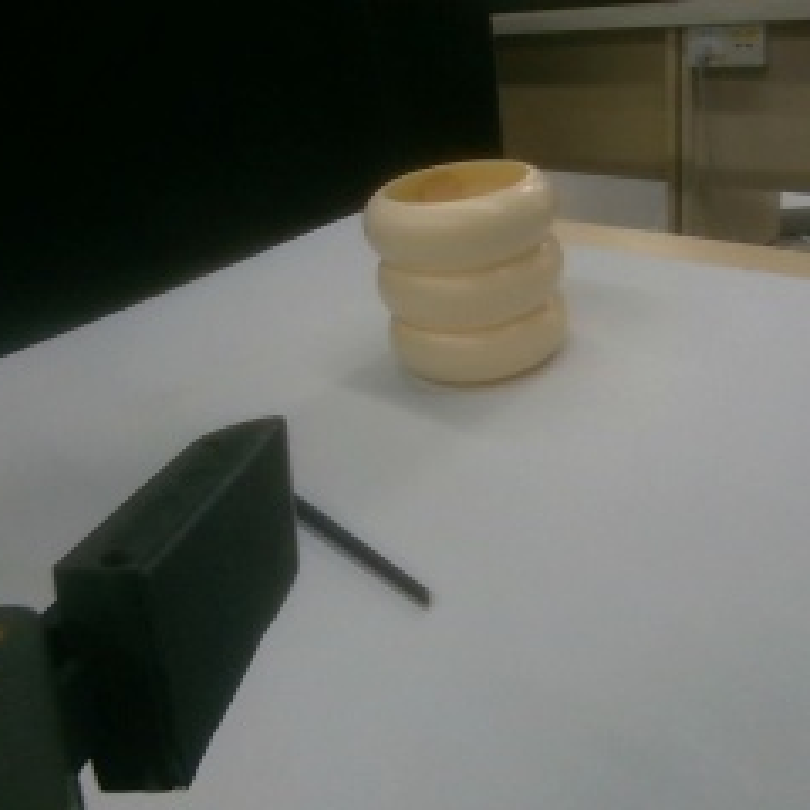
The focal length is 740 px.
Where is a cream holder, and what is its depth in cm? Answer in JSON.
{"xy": [460, 217], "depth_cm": 34.7}
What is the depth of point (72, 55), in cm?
62.4
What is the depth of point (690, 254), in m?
0.569
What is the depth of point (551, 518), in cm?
29.5
